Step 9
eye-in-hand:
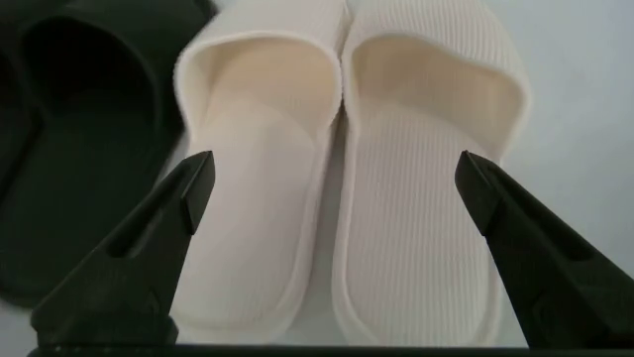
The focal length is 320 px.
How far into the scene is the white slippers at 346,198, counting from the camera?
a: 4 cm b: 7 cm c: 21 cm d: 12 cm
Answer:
c: 21 cm
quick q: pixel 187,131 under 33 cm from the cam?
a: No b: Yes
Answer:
b: Yes
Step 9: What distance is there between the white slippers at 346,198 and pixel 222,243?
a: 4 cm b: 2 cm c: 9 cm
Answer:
c: 9 cm
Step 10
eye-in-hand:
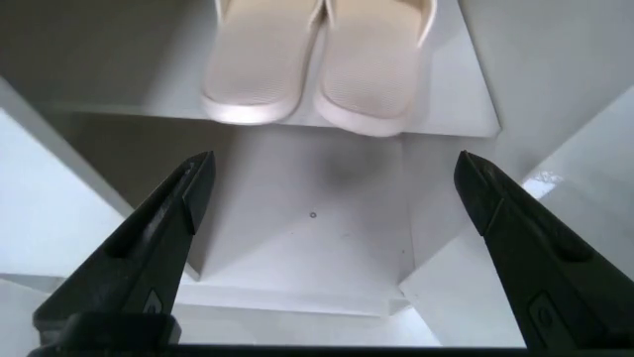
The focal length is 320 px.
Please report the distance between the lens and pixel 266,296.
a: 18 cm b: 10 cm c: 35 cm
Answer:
c: 35 cm
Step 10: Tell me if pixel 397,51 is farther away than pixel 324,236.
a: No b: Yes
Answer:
a: No
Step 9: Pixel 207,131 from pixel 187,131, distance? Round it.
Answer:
2 cm
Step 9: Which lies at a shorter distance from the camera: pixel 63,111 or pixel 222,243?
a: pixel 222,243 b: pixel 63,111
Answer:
a: pixel 222,243
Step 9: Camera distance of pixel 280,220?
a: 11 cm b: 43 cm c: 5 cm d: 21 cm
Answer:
d: 21 cm
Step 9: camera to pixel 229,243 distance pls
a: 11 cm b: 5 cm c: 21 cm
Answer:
c: 21 cm
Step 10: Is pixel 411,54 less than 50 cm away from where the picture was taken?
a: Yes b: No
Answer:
a: Yes
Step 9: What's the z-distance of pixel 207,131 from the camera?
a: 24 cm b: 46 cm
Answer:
a: 24 cm
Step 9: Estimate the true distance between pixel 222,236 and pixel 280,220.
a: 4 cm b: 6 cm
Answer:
a: 4 cm
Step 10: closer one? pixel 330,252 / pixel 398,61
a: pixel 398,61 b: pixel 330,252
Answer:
a: pixel 398,61
